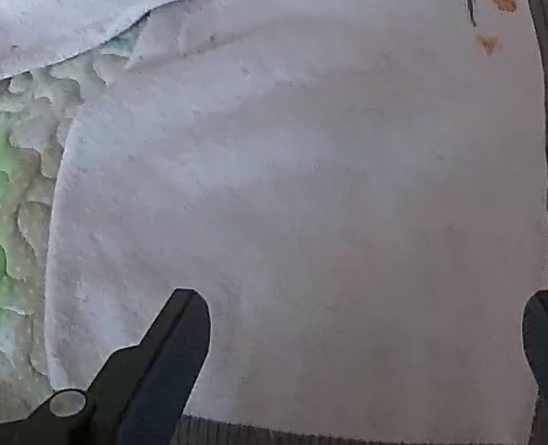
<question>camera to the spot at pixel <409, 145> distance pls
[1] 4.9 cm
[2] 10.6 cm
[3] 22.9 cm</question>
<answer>[3]</answer>
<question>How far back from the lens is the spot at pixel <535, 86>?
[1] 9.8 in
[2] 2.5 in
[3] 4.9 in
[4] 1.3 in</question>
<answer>[1]</answer>
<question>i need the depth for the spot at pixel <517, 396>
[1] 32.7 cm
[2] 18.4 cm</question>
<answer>[2]</answer>
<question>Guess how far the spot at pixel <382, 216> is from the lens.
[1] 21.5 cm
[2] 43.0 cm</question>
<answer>[1]</answer>
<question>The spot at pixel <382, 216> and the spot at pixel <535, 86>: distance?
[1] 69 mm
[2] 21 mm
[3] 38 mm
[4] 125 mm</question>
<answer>[4]</answer>
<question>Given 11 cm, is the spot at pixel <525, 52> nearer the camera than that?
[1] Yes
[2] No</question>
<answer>[2]</answer>
